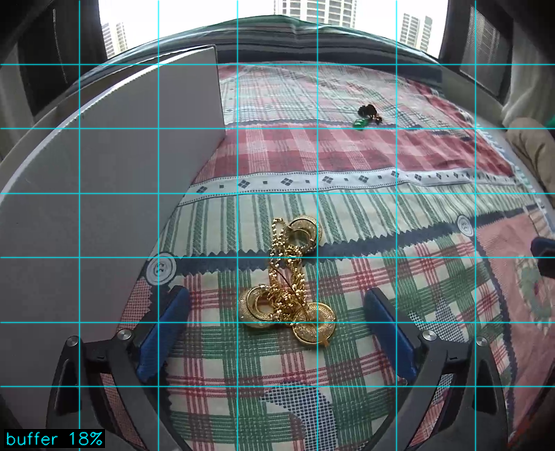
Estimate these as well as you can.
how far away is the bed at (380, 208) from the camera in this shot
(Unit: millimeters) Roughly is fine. The bed at (380, 208) sits about 144 millimetres away.
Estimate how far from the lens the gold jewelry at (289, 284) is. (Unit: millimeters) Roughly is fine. Roughly 113 millimetres from the viewpoint.
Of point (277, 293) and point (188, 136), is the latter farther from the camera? yes
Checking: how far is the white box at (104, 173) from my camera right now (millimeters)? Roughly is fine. Looks like 73 millimetres.
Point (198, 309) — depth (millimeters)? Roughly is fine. That's 102 millimetres.
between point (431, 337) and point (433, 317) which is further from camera Point (433, 317) is farther.
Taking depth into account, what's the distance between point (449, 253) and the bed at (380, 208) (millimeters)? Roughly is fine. My estimate is 65 millimetres.
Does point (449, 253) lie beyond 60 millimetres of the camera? yes
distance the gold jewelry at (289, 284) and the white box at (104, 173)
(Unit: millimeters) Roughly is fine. 110 millimetres or so.
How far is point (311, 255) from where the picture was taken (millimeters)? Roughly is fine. I'd estimate 124 millimetres.
